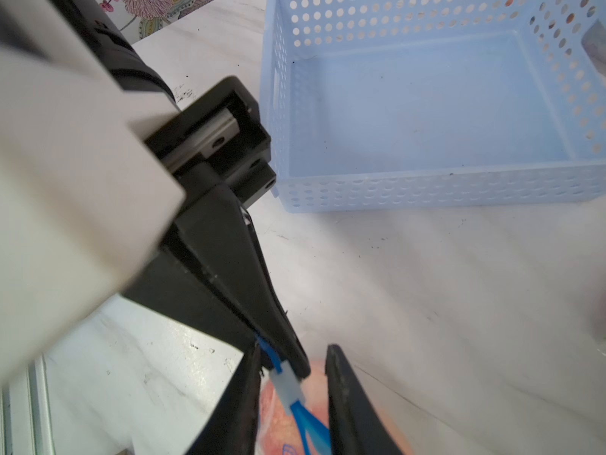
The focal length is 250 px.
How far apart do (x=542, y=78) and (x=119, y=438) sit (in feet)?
1.912

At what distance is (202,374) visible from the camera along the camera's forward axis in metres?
0.246

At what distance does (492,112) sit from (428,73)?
89mm

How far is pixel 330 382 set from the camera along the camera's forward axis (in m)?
0.085

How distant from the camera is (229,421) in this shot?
0.064 m

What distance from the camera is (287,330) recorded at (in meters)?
0.095

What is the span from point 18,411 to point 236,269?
35.2 centimetres

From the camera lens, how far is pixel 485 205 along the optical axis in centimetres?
26.9

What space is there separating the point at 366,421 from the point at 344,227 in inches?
8.66

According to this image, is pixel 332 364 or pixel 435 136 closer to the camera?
pixel 332 364

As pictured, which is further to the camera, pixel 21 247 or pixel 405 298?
pixel 405 298

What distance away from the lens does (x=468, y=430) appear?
0.215 meters

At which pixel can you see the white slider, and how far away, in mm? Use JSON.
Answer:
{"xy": [288, 387], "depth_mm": 98}

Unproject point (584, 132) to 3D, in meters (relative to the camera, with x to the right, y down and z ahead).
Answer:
(0.296, -0.093, 0.277)

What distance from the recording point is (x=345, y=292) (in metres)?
0.257

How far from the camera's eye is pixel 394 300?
0.251 metres

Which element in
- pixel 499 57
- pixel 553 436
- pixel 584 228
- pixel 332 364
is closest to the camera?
pixel 332 364

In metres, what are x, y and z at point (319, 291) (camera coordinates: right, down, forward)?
(0.016, 0.060, 0.259)
